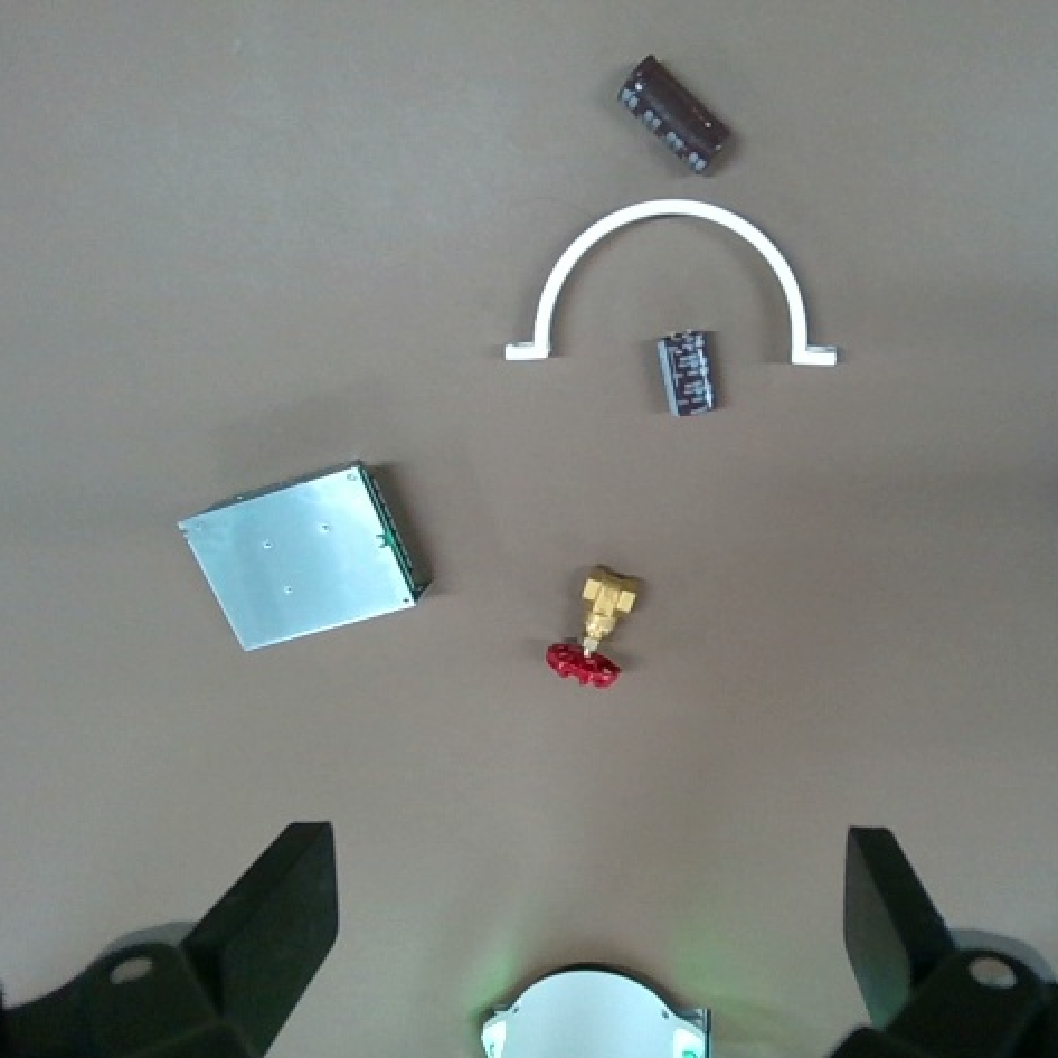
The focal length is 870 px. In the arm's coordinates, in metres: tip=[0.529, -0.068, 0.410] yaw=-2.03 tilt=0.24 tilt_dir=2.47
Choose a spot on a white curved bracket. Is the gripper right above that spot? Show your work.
White curved bracket: pixel (674, 206)
Spot straight below the gripper: (660, 438)
Gap right in the picture ≈ 0.010 m
Gap up in the picture ≈ 0.139 m
Picture right, in the arm's axes = (cos(yaw), sin(yaw)) = (cos(-2.03), sin(-2.03)) = (-0.443, -0.896)
Picture up, in the arm's axes = (-sin(yaw), cos(yaw)) = (0.896, -0.443)
Move = gap right × picture right + gap up × picture up = 0.010 × (-0.443, -0.896) + 0.139 × (0.896, -0.443) = (0.120, -0.071) m
New position = tip + move = (0.529, -0.068) + (0.120, -0.071) = (0.649, -0.139) m
Distance to move = √(0.120² + (-0.071)²) = 0.139 m
Lined up (within 0.02 m)? 0.139 ≥ 0.02, so no
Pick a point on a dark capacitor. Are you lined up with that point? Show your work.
Dark capacitor: pixel (649, 95)
Spot straight below the gripper: (660, 438)
Gap right in the picture ≈ -0.002 m
Gap up in the picture ≈ 0.196 m
Picture right, in the arm's axes = (cos(yaw), sin(yaw)) = (cos(-2.03), sin(-2.03)) = (-0.443, -0.896)
Picture up, in the arm's axes = (-sin(yaw), cos(yaw)) = (0.896, -0.443)
Move = gap right × picture right + gap up × picture up = -0.002 × (-0.443, -0.896) + 0.196 × (0.896, -0.443) = (0.177, -0.085) m
New position = tip + move = (0.529, -0.068) + (0.177, -0.085) = (0.706, -0.153) m
Distance to move = √(0.177² + (-0.085)²) = 0.196 m
Lined up (within 0.02 m)? 0.196 ≥ 0.02, so no
